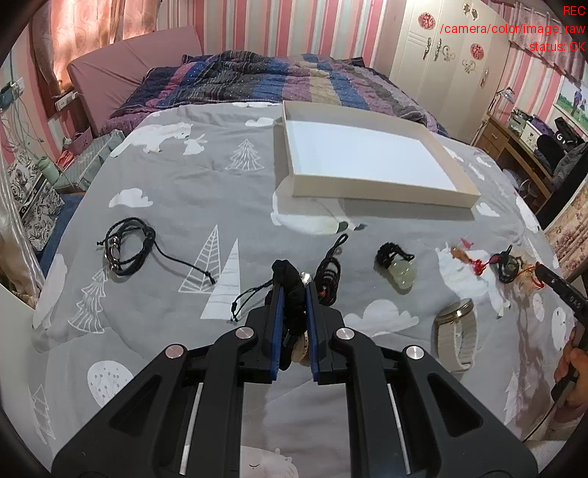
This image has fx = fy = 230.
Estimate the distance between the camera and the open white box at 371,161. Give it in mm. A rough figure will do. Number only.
343
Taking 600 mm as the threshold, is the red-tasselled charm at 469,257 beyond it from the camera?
nope
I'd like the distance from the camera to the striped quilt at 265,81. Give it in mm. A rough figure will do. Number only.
1208
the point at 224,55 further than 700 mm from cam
yep
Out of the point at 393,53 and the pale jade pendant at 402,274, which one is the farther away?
point at 393,53
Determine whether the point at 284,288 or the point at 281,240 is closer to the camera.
point at 284,288
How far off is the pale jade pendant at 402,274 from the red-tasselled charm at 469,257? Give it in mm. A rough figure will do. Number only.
132
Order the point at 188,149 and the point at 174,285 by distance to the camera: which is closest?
point at 174,285
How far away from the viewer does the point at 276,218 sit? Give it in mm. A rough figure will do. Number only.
248
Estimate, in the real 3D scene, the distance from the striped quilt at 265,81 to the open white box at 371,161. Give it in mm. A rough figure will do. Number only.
1261
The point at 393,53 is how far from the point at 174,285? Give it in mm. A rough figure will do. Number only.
2696
